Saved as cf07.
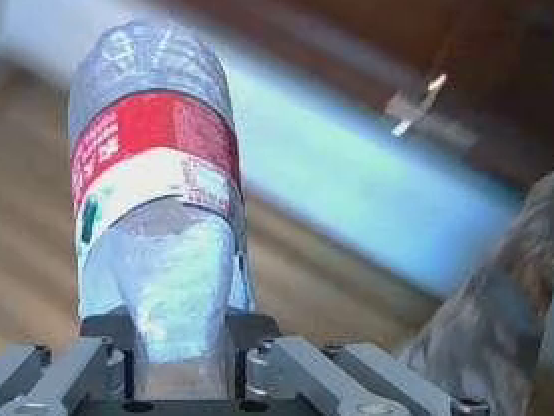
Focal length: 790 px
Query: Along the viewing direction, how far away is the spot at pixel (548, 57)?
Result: 1.74 metres.
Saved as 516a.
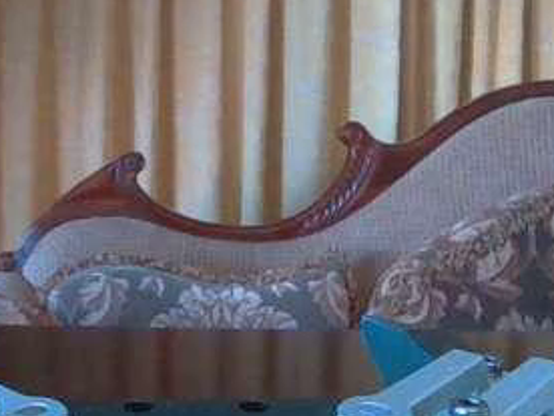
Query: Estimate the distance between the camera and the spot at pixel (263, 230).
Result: 2.04 metres.
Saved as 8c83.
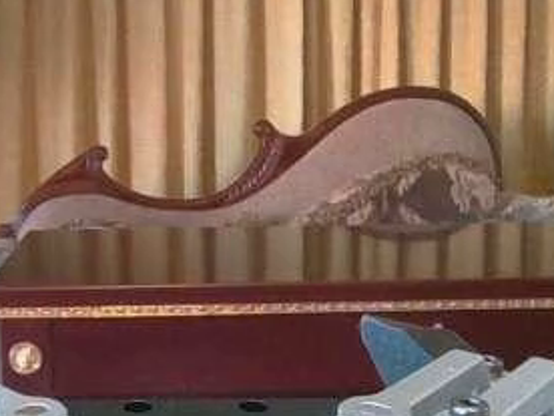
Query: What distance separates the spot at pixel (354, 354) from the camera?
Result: 1.13 metres.
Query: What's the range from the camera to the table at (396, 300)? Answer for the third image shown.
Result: 1.13 metres.
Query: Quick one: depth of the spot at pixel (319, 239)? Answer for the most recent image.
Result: 1.39 metres.
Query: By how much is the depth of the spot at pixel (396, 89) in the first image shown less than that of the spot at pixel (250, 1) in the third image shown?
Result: 1.41 metres.
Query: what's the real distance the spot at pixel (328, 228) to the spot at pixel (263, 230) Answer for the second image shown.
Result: 0.16 metres.
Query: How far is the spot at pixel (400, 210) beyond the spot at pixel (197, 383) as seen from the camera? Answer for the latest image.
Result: 1.39 metres.
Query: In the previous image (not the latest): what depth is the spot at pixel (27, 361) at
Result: 0.73 metres.
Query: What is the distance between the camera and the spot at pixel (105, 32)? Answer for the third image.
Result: 3.06 metres.
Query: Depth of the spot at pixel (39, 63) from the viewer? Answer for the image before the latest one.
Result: 2.40 metres.
